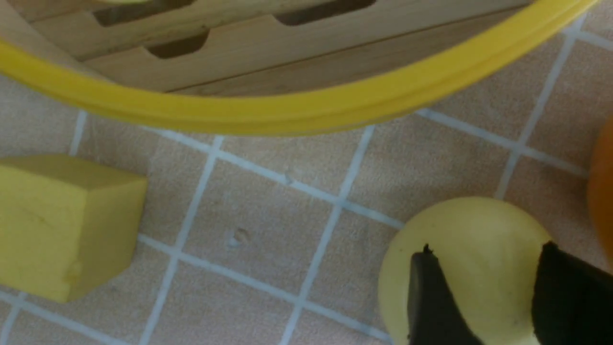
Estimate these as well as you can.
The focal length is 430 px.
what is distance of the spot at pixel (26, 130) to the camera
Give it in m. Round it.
0.16 m.
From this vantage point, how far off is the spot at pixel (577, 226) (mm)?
143 mm.
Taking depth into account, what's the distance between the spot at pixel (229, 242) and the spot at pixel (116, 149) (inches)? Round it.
2 in.
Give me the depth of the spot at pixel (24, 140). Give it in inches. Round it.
6 in.
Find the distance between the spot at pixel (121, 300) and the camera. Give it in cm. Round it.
16 cm.
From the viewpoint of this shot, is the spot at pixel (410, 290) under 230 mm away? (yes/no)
Yes.
